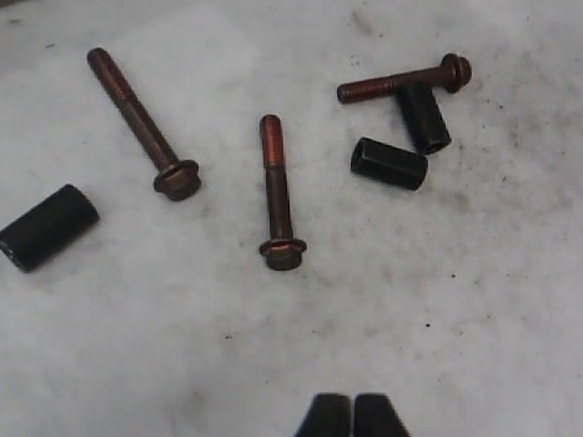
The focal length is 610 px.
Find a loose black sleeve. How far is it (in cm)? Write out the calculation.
Location: (46, 225)
Opposite edges: (8, 256), (88, 199)
Size in the image = √((88 − 8)² + (256 − 199)²) = 98 px
Actual size ≈ 3.5 cm
Distance from the camera = focal length × actual size / size in the image = 610 × 3.5 / 98 = 21.8 cm
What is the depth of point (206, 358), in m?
0.249
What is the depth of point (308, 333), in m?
0.267
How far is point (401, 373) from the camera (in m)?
0.277
